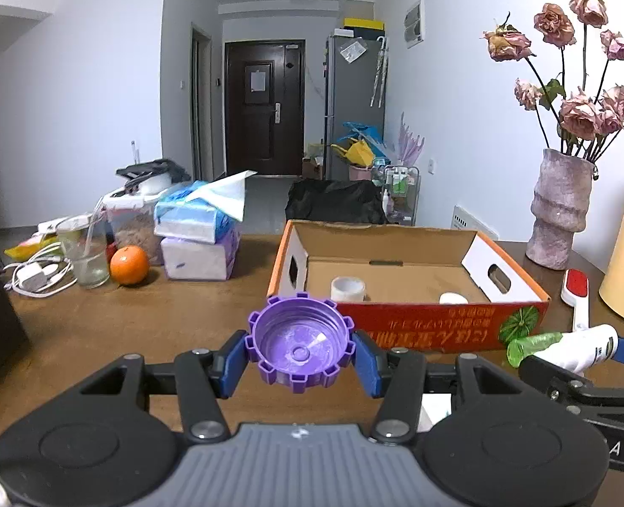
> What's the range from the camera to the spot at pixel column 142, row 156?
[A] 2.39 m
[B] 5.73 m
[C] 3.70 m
[A] 2.39 m
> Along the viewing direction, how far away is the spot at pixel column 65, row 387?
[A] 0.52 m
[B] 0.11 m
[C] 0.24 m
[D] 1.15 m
[C] 0.24 m
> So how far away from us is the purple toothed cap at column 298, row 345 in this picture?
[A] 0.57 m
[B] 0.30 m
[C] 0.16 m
[C] 0.16 m
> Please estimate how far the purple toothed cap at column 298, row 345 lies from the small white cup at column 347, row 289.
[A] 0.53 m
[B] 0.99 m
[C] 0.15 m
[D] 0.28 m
[D] 0.28 m
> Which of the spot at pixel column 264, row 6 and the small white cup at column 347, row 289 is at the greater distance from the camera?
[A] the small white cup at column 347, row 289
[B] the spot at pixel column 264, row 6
[B] the spot at pixel column 264, row 6
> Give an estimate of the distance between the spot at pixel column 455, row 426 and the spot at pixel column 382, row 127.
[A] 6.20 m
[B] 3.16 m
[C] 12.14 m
[B] 3.16 m
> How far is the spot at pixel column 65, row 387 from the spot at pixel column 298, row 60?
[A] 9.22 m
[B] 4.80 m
[B] 4.80 m
